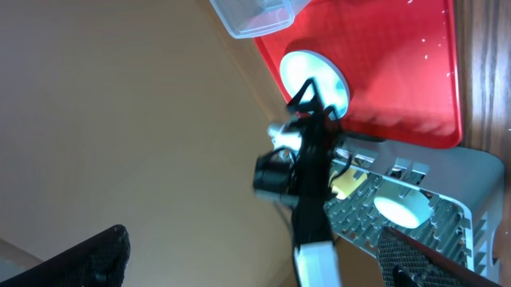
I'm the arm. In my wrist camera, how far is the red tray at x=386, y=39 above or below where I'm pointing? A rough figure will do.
5 cm up
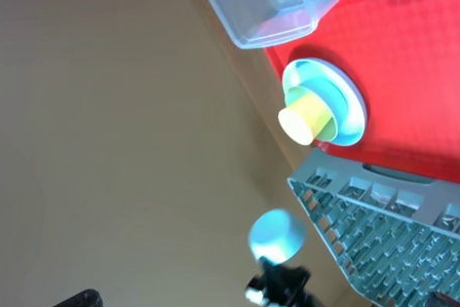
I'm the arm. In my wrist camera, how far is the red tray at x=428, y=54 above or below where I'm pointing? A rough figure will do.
5 cm up
